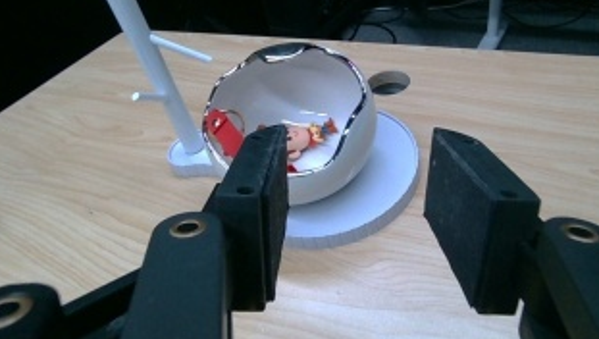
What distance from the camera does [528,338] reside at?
2.79 inches

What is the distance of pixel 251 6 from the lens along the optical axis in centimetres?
161.6

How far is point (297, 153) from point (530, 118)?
0.719 ft

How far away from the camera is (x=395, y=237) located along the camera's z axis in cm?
31.9

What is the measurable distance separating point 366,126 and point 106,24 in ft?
4.004

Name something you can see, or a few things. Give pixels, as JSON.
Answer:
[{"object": "bowl", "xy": [293, 133]}]

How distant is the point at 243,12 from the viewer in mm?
1650

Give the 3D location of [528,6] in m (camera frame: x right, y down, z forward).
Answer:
(1.011, -0.717, 1.744)

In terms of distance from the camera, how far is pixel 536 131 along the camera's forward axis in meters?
0.361

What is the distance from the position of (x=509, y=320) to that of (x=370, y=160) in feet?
0.535

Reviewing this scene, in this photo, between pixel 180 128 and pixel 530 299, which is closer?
pixel 530 299

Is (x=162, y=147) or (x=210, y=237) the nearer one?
(x=210, y=237)

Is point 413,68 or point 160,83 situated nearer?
point 160,83

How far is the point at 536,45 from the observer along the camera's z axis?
153.5 cm

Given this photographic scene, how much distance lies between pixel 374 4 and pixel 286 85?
1806 millimetres

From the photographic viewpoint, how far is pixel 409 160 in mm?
354

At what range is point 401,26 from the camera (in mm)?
1834

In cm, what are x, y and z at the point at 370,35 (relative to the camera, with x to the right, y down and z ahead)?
(32.0, -60.0, 183.0)
